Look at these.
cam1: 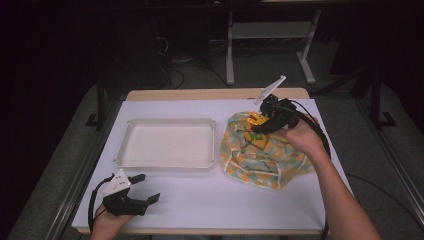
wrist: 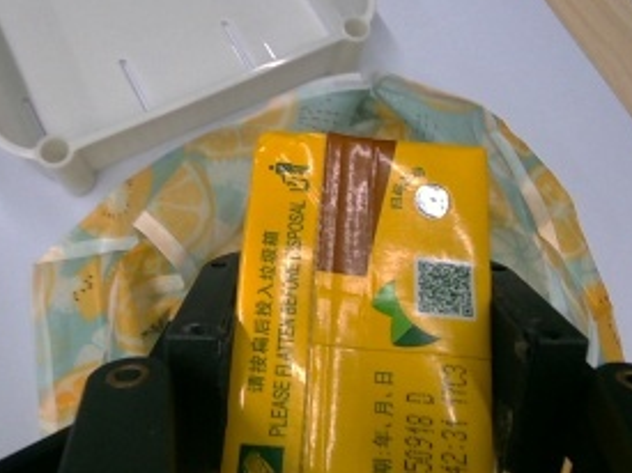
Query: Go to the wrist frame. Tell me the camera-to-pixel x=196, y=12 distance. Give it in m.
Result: 0.289 meters
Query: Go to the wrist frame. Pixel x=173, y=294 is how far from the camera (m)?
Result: 0.205 meters
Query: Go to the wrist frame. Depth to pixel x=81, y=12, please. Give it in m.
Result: 0.281 meters
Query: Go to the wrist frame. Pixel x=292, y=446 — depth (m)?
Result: 0.067 meters
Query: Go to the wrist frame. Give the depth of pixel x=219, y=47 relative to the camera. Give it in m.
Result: 0.284 meters
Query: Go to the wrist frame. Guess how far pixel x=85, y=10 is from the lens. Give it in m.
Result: 0.282 meters
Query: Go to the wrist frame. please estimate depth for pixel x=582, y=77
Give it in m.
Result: 0.324 meters
